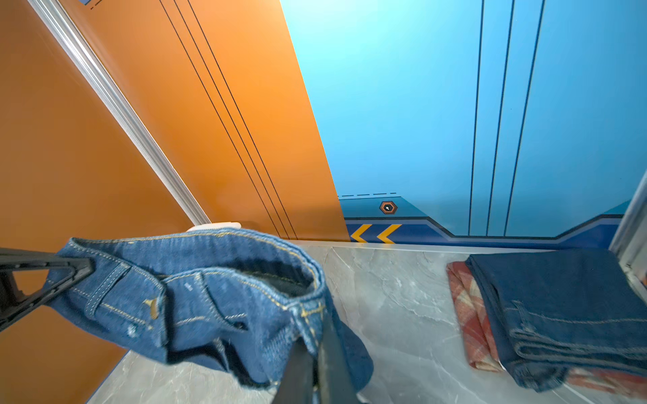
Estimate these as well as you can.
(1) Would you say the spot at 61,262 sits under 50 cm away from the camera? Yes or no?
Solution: yes
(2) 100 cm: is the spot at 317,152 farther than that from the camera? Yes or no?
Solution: no
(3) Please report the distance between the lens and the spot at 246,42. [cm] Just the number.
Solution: 49.2
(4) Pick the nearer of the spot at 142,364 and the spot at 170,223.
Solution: spot at 142,364
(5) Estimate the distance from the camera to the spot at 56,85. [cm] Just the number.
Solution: 59.4
